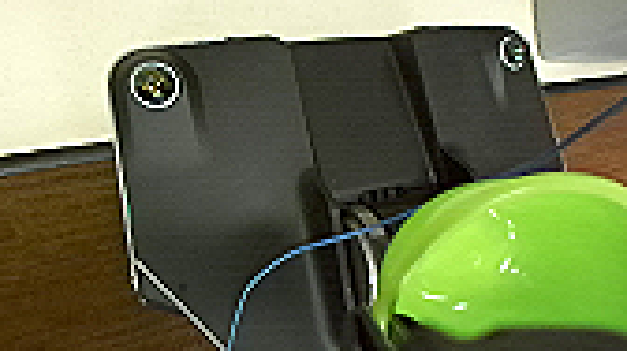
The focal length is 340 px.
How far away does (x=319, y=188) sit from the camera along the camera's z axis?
404mm

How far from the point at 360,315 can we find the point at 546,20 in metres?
1.086

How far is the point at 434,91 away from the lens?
50.7cm

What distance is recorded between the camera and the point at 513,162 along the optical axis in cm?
52.1

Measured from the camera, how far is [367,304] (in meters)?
0.353

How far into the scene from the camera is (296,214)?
40.8 cm

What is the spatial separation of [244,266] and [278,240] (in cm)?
4.8

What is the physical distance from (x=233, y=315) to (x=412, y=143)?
34.2 centimetres

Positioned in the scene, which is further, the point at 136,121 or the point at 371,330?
the point at 136,121

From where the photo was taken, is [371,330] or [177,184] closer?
[371,330]

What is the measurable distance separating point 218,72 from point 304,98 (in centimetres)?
12.3

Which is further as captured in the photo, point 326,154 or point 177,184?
point 326,154

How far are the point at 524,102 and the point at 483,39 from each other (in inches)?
4.85

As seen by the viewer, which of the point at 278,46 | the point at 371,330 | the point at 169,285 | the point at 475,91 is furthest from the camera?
the point at 475,91

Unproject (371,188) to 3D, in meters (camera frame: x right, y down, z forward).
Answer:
(0.081, 0.018, 0.477)

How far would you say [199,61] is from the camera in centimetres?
42.0

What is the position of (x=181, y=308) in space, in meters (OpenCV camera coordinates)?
(-0.143, 0.143, 0.364)

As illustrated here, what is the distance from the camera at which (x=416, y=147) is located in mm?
512

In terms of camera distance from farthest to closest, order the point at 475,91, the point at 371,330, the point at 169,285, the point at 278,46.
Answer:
the point at 475,91 > the point at 278,46 > the point at 169,285 > the point at 371,330

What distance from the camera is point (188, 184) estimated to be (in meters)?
0.396

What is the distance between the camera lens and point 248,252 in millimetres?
391

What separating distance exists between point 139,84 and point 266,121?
0.497 ft

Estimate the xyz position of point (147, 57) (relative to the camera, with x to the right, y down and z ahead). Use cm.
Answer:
(-19.7, -14.0, 40.1)
